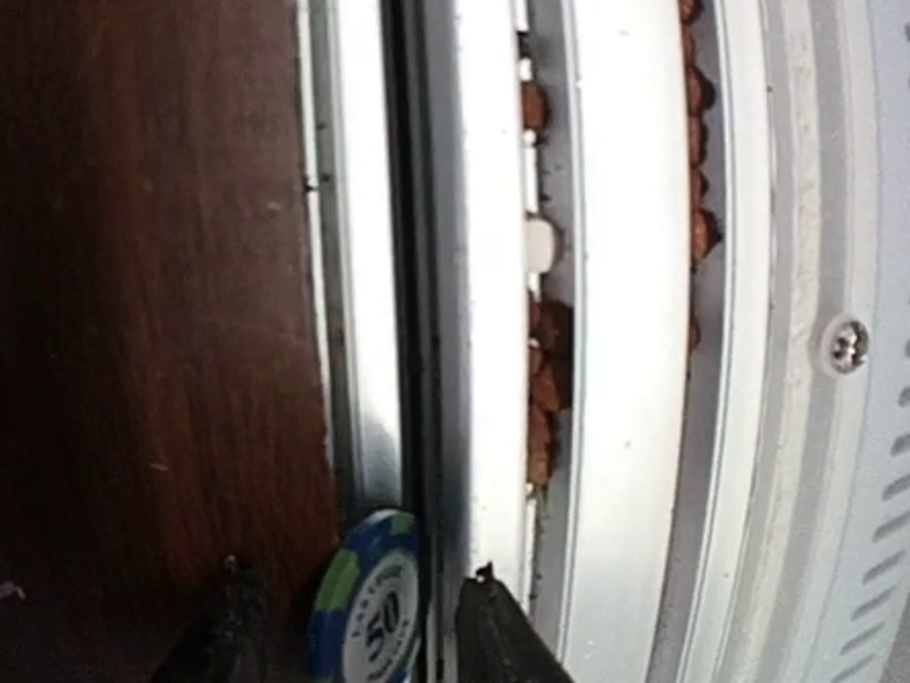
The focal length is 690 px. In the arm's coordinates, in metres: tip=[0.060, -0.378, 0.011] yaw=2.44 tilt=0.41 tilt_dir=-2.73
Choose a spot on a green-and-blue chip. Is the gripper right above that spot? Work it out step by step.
Green-and-blue chip: pixel (377, 630)
Spot straight below the gripper: (362, 604)
Offset right in the picture: about 0.003 m
Offset up in the picture: about -0.007 m
Picture right, in the arm's axes = (cos(yaw), sin(yaw)) = (cos(2.44), sin(2.44)) = (-0.764, 0.645)
Picture up, in the arm's axes = (-sin(yaw), cos(yaw)) = (-0.645, -0.764)
Move = offset right * picture right + offset up * picture up = 0.003 * (-0.764, 0.645) + (-0.007) * (-0.645, -0.764) = (0.002, 0.007) m
New position = tip + move = (0.060, -0.378) + (0.002, 0.007) = (0.062, -0.371) m
Distance to move = sqrt(0.002^2 + 0.007^2) = 0.007 m
Lined up (within 0.02 m)? 0.007 < 0.02, so yes
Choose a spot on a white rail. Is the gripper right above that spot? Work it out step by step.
White rail: pixel (604, 154)
Spot straight below the gripper: (362, 604)
Offset right in the picture: about 0.037 m
Offset up in the picture: about 0.066 m
Picture right, in the arm's axes = (cos(yaw), sin(yaw)) = (cos(2.44), sin(2.44)) = (-0.764, 0.645)
Picture up, in the arm's axes = (-sin(yaw), cos(yaw)) = (-0.645, -0.764)
Move = offset right * picture right + offset up * picture up = 0.037 * (-0.764, 0.645) + 0.066 * (-0.645, -0.764) = (-0.071, -0.027) m
New position = tip + move = (0.060, -0.378) + (-0.071, -0.027) = (-0.011, -0.405) m
Distance to move = sqrt((-0.071)^2 + (-0.027)^2) = 0.076 m
Lined up (within 0.02 m)? 0.076 >= 0.02, so no
